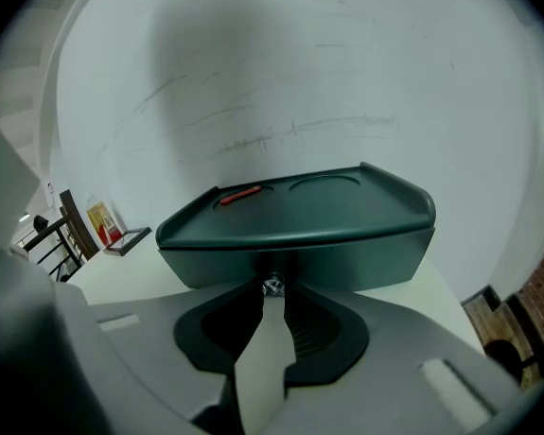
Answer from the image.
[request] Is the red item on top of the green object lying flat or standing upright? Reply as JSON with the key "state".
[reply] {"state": "lying flat"}
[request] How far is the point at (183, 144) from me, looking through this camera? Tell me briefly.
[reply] Somewhere near 210 millimetres.
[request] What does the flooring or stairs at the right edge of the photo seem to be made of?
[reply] It seems to be made of brown wood.
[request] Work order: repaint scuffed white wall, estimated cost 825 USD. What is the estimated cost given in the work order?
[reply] The estimated cost is 825 USD.
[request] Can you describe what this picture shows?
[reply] A wide-angle view past a gripper shows a dark green box-like object with a small red item on top, sitting on a white surface against a scuffed white wall.
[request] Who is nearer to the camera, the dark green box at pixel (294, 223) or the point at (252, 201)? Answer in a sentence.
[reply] Pretty sure it's the dark green box at pixel (294, 223).
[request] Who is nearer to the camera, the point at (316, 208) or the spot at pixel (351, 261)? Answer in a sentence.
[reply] The spot at pixel (351, 261) is nearer.
